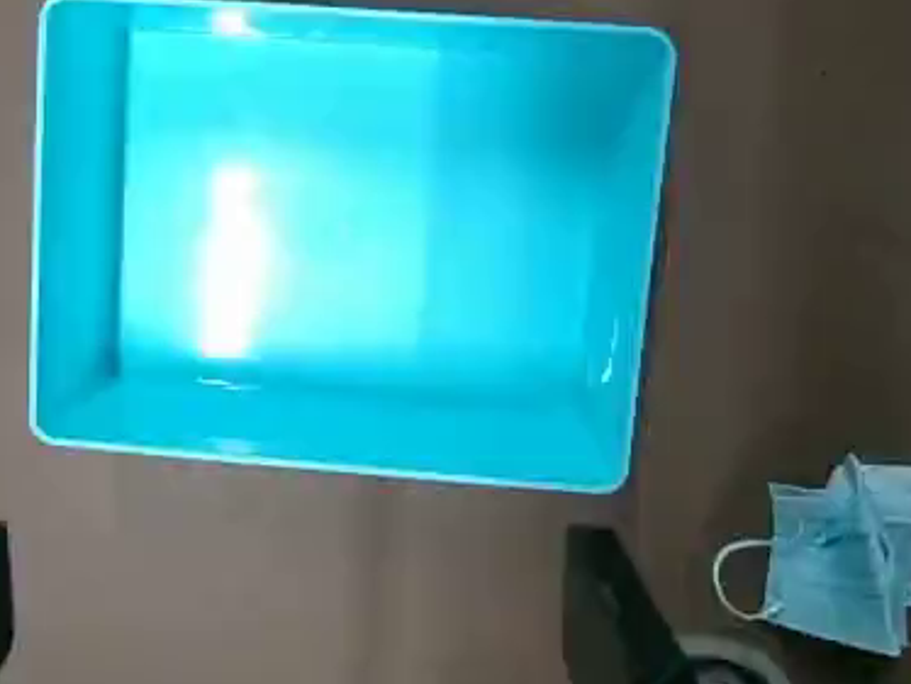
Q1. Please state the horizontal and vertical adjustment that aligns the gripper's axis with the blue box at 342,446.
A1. right by 0.2 cm and down by 11.3 cm

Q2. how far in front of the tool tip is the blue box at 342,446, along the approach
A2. ~35.8 cm

